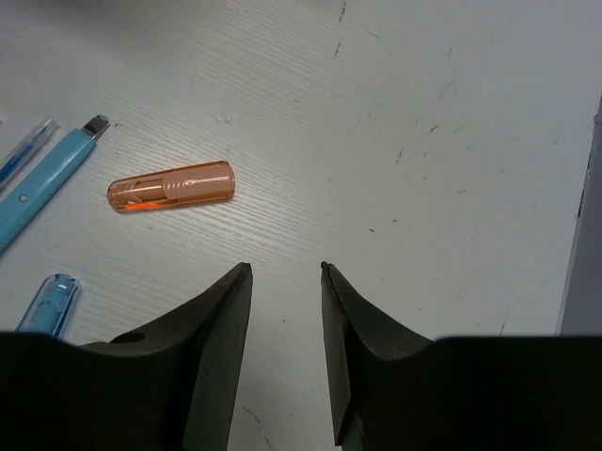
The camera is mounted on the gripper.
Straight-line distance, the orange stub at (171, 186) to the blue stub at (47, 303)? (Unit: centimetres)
10.6

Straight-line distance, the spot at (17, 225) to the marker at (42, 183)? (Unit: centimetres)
3.0

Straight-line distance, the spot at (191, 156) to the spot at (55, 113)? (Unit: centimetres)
9.5

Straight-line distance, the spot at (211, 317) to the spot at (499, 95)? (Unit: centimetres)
36.0

